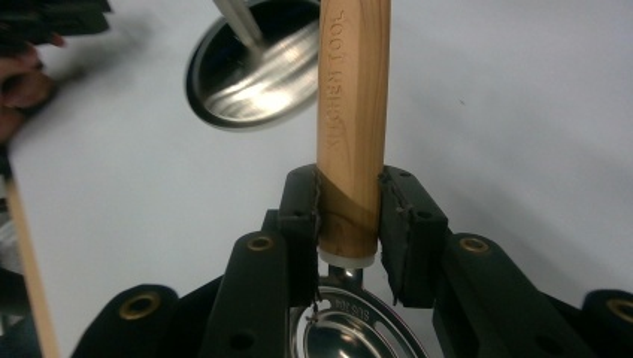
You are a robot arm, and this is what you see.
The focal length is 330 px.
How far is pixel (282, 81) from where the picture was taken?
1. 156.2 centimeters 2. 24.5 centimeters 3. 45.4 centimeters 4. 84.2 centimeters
2
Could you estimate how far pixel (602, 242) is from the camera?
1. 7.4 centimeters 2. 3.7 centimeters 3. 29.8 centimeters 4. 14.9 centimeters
4
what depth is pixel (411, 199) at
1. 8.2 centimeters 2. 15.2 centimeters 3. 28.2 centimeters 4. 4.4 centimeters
1
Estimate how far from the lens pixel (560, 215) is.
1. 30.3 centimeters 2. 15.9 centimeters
2
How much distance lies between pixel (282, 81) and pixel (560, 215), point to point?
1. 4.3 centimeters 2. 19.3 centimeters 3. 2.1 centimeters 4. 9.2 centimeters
2
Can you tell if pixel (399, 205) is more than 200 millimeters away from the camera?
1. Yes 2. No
2
